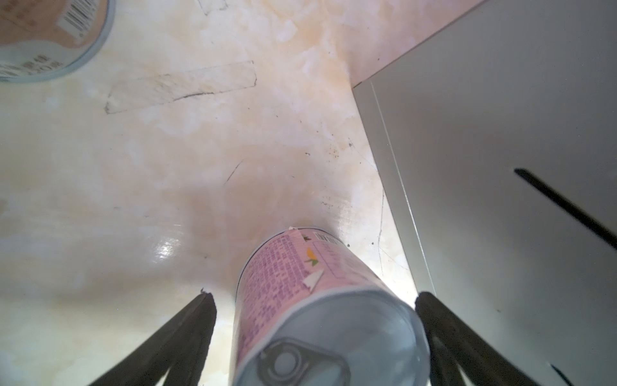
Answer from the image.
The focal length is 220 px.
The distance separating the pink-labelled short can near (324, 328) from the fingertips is twenty-eight millimetres.
